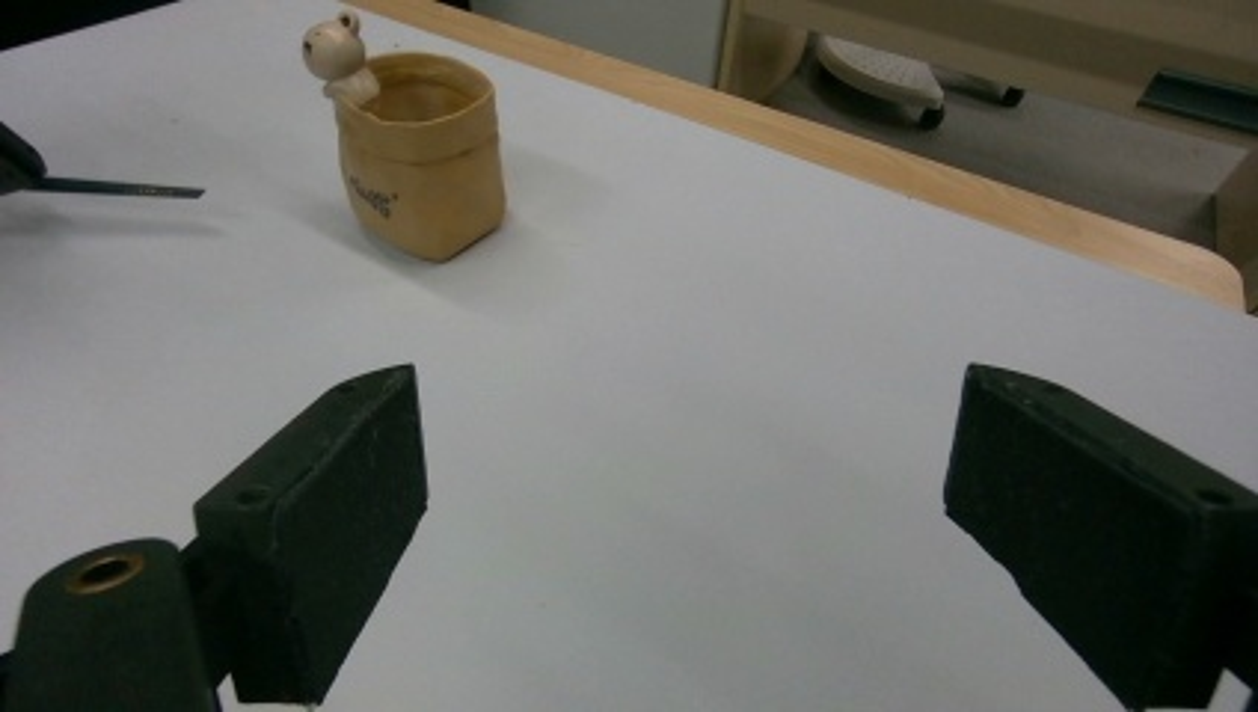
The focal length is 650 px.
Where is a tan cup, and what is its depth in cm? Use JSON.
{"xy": [422, 164], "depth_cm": 28.9}
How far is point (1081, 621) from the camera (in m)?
0.08
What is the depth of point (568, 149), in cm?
41.5
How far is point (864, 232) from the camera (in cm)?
37.0
